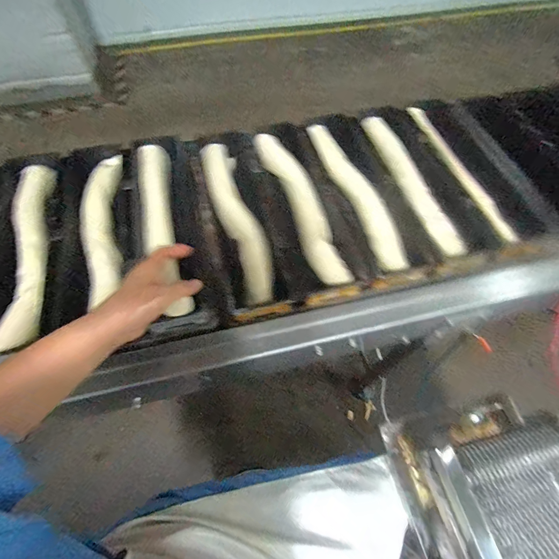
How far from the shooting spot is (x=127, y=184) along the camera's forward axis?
589mm

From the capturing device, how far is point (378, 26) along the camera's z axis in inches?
85.19

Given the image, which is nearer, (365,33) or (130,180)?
(130,180)

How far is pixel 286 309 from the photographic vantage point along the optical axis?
48.1 cm

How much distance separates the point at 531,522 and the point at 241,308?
488 mm

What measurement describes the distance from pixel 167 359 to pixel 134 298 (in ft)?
0.535

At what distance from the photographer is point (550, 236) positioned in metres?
0.535

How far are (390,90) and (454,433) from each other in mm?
2335

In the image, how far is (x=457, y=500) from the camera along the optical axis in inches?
17.50

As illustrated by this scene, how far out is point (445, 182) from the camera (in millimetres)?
606

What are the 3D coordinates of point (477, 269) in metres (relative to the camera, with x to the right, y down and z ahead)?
(0.324, -0.016, 0.523)

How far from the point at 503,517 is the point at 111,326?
1.837ft

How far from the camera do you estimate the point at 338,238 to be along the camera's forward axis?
539 millimetres

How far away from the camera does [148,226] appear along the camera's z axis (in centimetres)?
54.6

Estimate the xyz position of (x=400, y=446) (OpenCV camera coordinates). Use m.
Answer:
(0.226, 0.311, 0.596)

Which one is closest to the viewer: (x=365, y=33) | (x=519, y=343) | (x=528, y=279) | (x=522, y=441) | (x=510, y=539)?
(x=510, y=539)

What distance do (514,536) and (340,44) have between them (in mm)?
2483

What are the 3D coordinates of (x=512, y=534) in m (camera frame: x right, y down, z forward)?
(0.307, 0.336, 0.422)

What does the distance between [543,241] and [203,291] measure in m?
0.556

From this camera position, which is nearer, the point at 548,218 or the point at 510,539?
the point at 510,539

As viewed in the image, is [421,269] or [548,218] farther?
[548,218]

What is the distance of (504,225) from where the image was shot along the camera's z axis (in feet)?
1.774

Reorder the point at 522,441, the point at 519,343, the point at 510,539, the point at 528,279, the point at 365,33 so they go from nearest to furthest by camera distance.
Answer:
the point at 510,539 → the point at 522,441 → the point at 528,279 → the point at 519,343 → the point at 365,33
